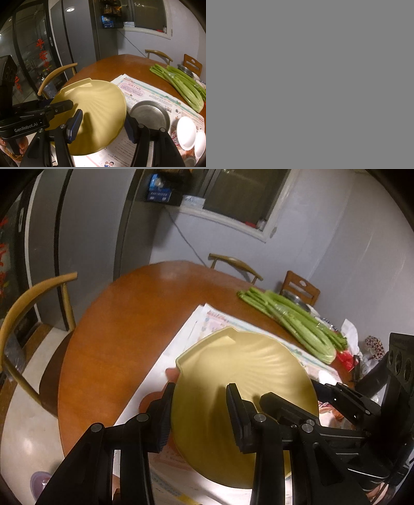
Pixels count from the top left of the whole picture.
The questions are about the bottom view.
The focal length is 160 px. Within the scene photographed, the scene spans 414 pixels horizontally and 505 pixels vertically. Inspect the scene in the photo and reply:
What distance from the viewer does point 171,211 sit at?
928 mm

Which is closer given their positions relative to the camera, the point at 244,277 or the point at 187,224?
the point at 187,224

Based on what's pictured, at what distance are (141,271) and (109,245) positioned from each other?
0.380 m

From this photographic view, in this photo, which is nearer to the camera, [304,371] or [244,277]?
[304,371]

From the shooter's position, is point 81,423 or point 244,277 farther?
point 244,277

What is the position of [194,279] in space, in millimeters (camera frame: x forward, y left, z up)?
(519, 33, 229)

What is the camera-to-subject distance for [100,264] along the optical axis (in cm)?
63.0

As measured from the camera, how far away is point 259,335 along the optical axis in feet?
0.551

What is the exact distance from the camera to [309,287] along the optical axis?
1160mm

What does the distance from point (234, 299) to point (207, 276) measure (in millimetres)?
164

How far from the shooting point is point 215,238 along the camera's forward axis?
1122 millimetres

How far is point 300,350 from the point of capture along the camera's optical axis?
0.428m

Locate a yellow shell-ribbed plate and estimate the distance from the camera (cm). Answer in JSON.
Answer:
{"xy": [233, 365], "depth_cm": 15.0}

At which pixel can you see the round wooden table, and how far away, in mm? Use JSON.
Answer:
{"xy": [116, 329], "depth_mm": 256}

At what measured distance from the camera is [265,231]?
1040 millimetres

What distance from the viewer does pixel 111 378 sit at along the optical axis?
192 mm

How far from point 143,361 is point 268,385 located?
7.02 inches

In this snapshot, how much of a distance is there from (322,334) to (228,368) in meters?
0.469

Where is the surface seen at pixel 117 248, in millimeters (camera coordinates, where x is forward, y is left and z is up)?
(598, 435, 487)
